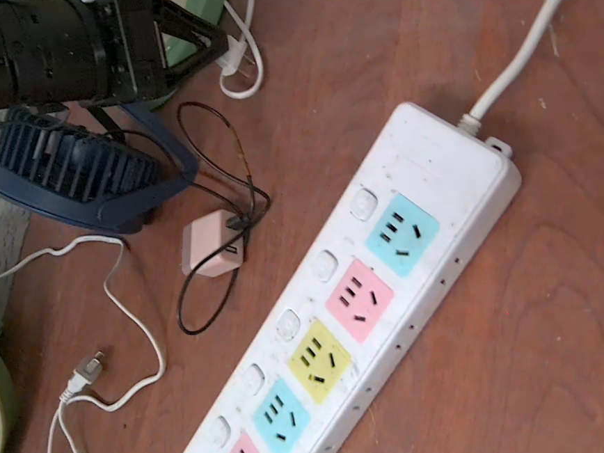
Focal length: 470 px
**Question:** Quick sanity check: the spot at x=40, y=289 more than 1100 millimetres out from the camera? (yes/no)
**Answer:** No.

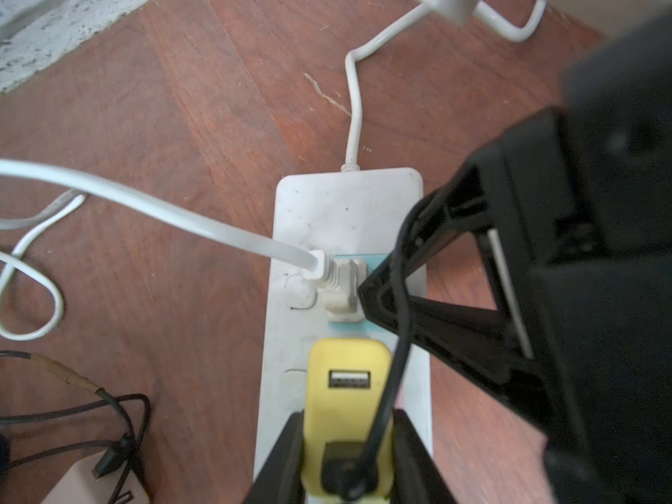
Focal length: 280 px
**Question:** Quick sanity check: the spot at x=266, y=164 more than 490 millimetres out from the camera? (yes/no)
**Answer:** No.

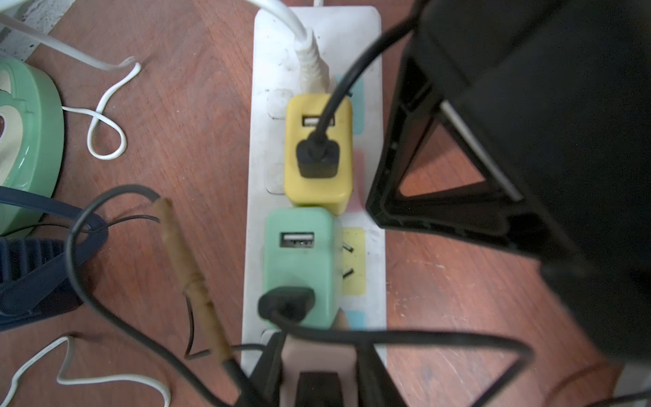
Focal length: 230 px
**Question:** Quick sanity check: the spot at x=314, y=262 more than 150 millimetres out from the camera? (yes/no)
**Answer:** No.

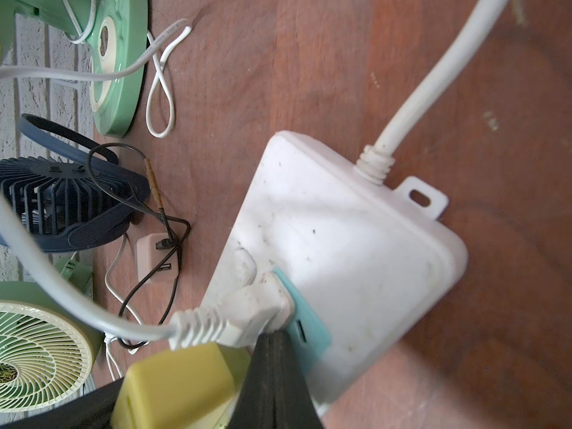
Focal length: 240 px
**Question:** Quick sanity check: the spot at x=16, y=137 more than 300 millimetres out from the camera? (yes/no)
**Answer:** Yes.

